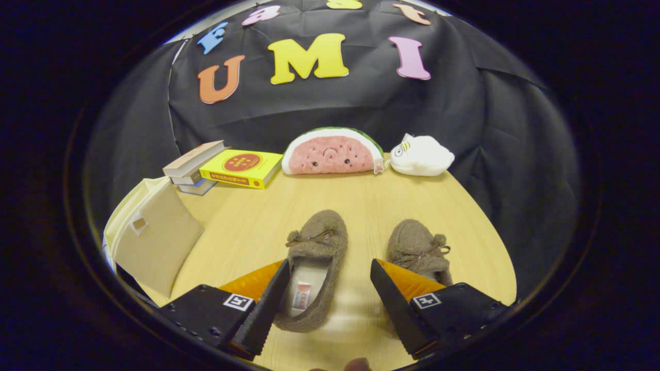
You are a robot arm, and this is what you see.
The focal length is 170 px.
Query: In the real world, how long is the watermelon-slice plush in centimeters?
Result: 27.3 centimeters.
